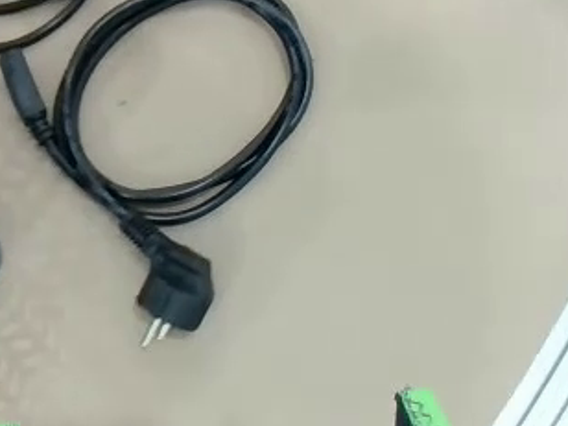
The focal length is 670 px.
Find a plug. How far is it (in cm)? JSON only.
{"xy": [177, 294], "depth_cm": 32.9}
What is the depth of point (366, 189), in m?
0.379
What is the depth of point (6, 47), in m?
0.392
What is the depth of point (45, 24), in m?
0.396
